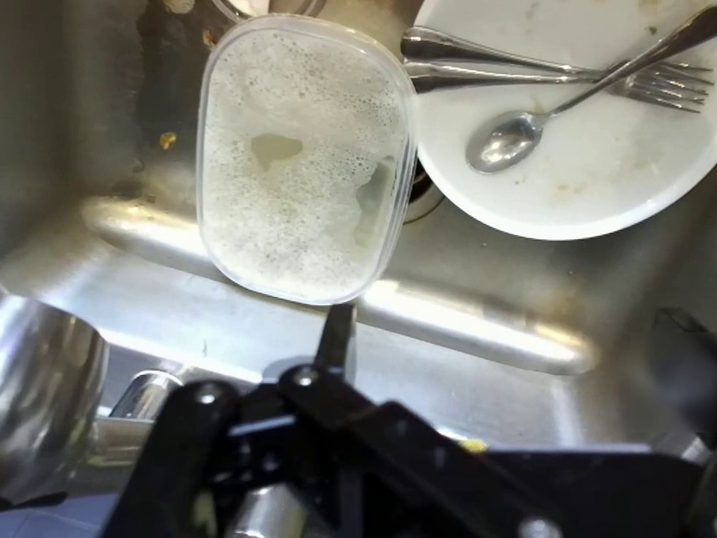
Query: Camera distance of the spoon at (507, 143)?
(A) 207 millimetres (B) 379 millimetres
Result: B
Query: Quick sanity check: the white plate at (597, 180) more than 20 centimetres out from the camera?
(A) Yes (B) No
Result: A
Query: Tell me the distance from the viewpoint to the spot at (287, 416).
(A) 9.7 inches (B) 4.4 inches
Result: B
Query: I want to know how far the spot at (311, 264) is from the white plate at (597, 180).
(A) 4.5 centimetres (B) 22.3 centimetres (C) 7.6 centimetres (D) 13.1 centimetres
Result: B
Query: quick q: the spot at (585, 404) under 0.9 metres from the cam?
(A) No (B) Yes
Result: B
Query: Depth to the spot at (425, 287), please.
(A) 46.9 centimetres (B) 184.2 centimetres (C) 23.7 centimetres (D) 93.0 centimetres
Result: A
